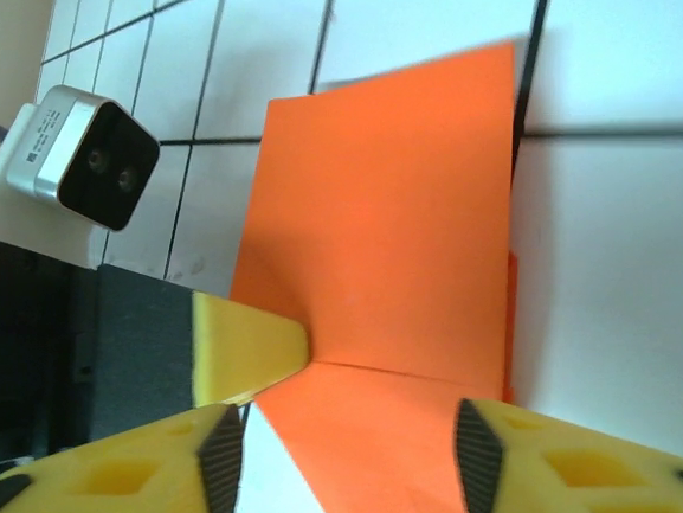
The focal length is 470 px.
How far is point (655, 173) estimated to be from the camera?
4.60 inches

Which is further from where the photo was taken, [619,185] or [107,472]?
[619,185]

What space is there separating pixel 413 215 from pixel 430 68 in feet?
0.18

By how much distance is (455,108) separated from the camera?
0.15m

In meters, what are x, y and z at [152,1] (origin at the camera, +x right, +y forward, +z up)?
(-0.144, 0.350, 0.193)

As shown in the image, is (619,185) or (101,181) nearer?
(619,185)

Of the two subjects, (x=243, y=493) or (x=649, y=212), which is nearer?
(x=649, y=212)

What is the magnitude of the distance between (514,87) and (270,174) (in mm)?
101

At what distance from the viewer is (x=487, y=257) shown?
0.457 feet

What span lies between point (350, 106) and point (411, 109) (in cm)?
2.7

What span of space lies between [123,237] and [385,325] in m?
0.25

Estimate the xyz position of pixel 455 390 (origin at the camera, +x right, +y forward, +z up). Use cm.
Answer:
(3.3, 13.7, -3.9)

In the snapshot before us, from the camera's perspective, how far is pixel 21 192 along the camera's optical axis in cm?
15.2

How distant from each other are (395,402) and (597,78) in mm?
109

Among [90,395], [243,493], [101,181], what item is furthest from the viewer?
[243,493]

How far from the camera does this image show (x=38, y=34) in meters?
0.57

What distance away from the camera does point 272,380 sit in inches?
5.73

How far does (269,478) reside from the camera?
0.645 ft

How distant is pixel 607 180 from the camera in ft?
0.41

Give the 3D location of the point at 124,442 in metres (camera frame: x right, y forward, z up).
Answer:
(-0.034, 0.074, -0.029)

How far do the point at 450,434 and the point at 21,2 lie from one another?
698 mm

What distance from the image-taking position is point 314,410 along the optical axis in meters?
0.15

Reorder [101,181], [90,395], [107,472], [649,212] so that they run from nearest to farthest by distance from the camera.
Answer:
[107,472] → [649,212] → [90,395] → [101,181]
